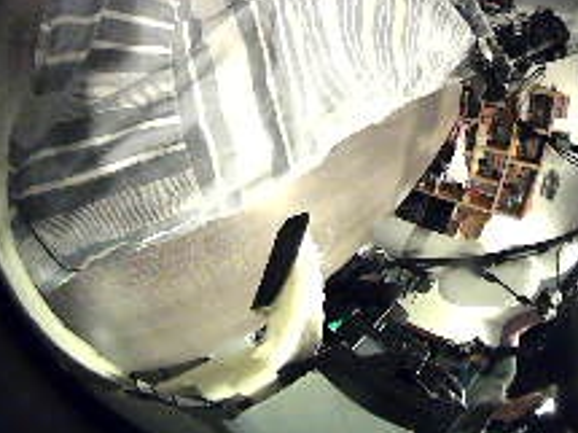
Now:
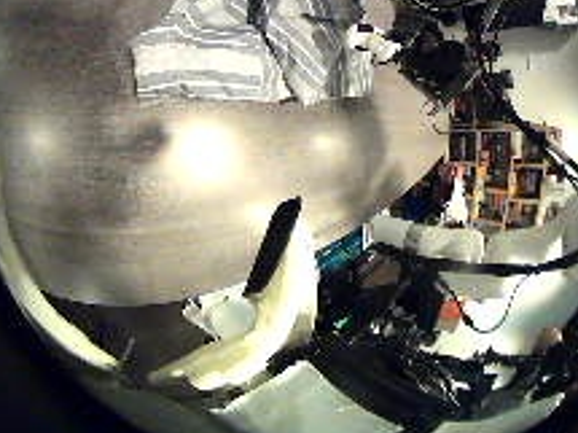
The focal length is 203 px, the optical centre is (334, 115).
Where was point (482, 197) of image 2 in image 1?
[482, 155]
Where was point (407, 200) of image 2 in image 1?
hidden
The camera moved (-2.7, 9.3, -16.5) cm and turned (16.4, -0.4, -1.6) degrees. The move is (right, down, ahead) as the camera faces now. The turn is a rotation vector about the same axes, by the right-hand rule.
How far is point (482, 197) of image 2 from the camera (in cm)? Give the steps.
Same point in image 1: (482, 155)
Lens distortion: too large to triangulate
Estimated depth ≈ 189.2 cm
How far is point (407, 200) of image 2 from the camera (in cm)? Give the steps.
Same point in image 1: hidden, so can't triangulate
Estimated depth ≈ 226.4 cm
